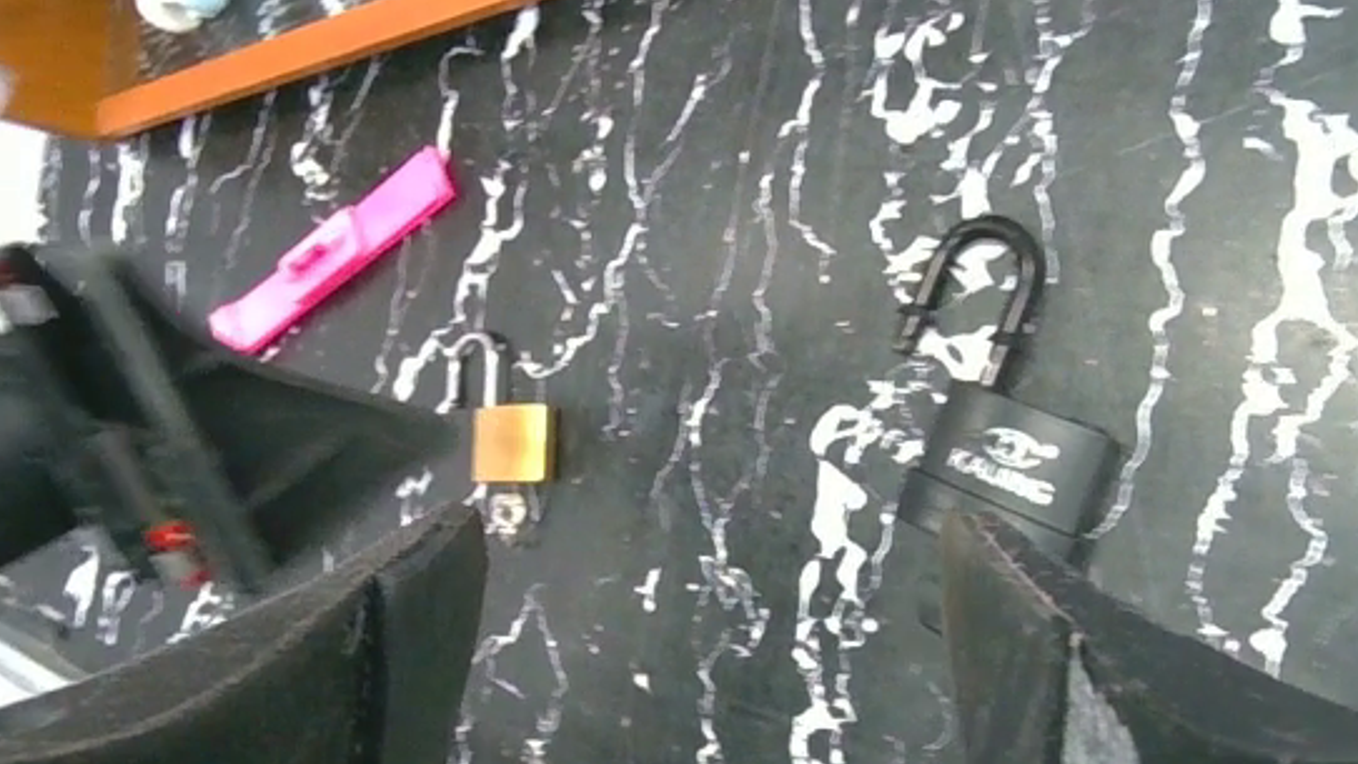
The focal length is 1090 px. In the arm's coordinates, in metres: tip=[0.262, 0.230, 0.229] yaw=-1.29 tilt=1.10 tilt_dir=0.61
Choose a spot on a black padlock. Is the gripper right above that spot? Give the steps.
Black padlock: pixel (1015, 464)
Spot straight below the gripper: (1103, 534)
Offset right in the picture ≈ -0.018 m
Offset up in the picture ≈ 0.020 m
Picture right, in the arm's axes = (cos(yaw), sin(yaw)) = (cos(-1.29), sin(-1.29)) = (0.277, -0.961)
Picture up, in the arm's axes = (-sin(yaw), cos(yaw)) = (0.961, 0.277)
Move = offset right × picture right + offset up × picture up = -0.018 × (0.277, -0.961) + 0.020 × (0.961, 0.277) = (0.014, 0.023) m
Goal = tip + move = (0.262, 0.230) + (0.014, 0.023) = (0.276, 0.253) m
Length of the move = √(0.014² + 0.023²) = 0.027 m
Lined up (within 0.02 m)? 0.027 ≥ 0.02, so no
